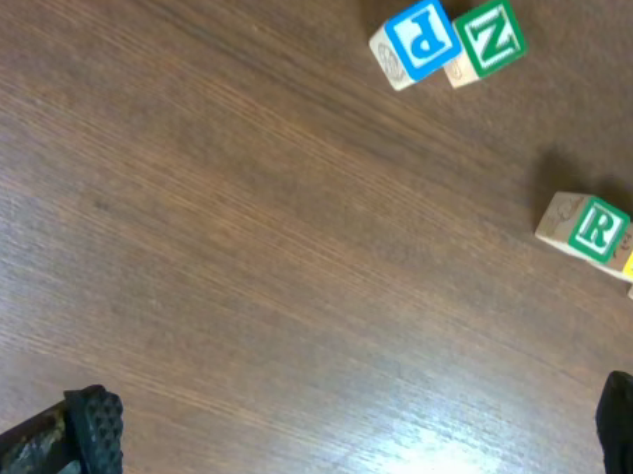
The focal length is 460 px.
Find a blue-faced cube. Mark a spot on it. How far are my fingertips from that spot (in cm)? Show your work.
Where the fingertips would meet: at (340, 409), depth ≈ 9.5 cm
Blue-faced cube: at (415, 44), depth ≈ 21.3 cm
Forward = object depth - fingertip depth = 21.3 - 9.5 = 11.8 cm
Right of the fingertips ≈ 3.4 cm
Down from the fingertips ≈ -13.0 cm
Straight-line distance = sqrt(forward^2 + right^2 + down^2) = sqrt(11.8^2 + 3.4^2 + (-13.0)^2) = 17.9 cm
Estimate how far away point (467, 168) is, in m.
0.260
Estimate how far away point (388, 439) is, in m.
0.283
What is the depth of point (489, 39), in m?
0.219
